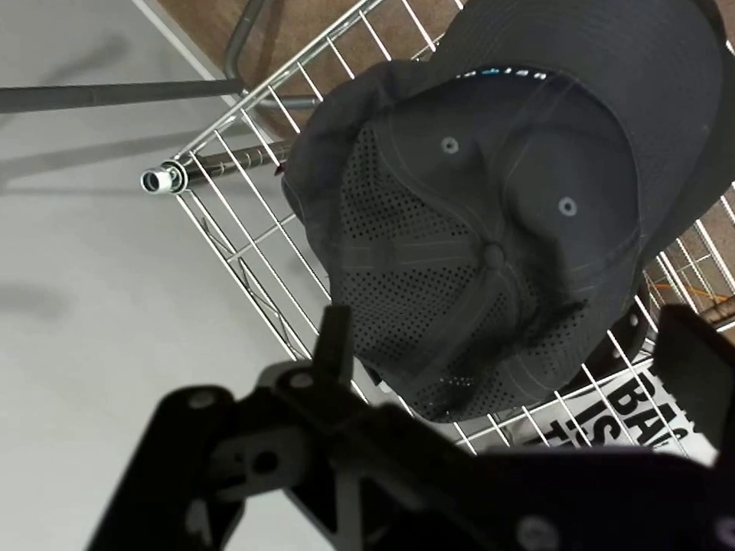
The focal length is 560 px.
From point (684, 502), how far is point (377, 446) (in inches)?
1.85

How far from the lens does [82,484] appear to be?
61.3 centimetres

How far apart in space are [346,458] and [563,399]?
23.82 inches

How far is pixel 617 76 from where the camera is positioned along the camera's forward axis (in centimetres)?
30.0

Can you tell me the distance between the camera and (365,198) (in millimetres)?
334

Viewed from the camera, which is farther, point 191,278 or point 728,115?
point 191,278

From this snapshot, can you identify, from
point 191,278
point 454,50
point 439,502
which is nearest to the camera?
point 439,502

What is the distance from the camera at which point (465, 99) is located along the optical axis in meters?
0.313

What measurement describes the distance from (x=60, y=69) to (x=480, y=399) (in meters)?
1.029

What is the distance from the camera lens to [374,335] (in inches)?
14.33

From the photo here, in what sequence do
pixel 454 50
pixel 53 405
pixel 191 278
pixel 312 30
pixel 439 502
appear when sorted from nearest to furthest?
pixel 439 502 < pixel 454 50 < pixel 53 405 < pixel 191 278 < pixel 312 30

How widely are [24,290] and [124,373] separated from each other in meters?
0.153

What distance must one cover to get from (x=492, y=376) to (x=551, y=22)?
0.215 m

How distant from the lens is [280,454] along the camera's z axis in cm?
11.6

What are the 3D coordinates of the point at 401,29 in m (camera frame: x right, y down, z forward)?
(0.085, -0.606, 1.379)

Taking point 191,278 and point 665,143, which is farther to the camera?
point 191,278

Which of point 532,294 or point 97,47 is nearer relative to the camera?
point 532,294

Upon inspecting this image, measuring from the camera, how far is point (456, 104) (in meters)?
0.314

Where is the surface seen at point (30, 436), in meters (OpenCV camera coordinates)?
(-0.349, 0.167, 0.607)

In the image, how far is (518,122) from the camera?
305 mm

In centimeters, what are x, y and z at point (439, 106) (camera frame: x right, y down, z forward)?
(4.1, -9.5, 31.5)

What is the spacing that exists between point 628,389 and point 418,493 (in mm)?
676

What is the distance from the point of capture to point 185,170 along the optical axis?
0.476m
